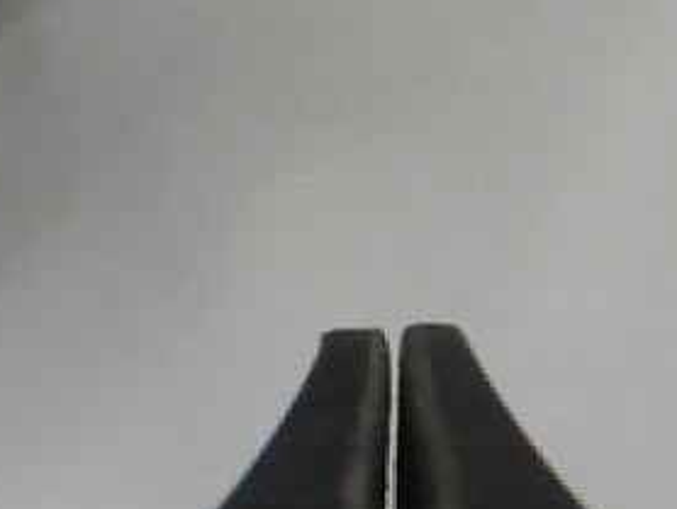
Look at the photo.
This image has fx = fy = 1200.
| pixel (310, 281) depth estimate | 1.4 metres. |
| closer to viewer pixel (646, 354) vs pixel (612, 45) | Pixel (646, 354). |
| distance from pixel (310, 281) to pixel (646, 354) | 0.4 metres. |
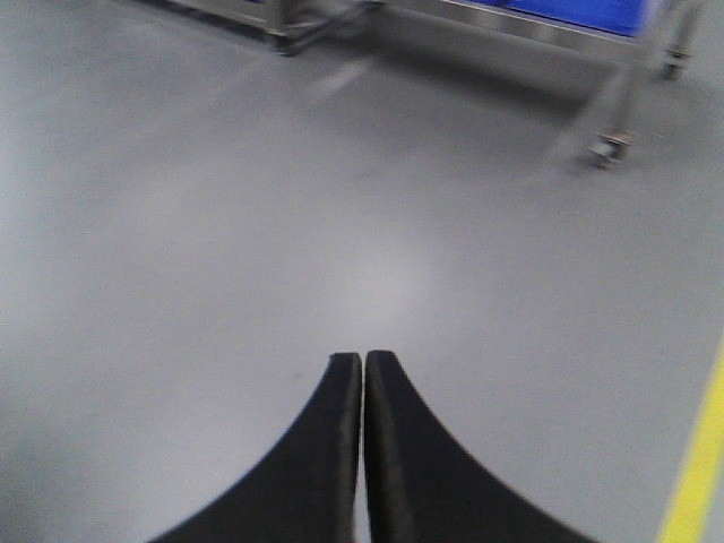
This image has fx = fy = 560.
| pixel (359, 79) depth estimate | 2.3 metres. |
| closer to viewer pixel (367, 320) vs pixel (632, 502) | Pixel (632, 502). |
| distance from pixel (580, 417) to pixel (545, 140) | 1.1 metres. |
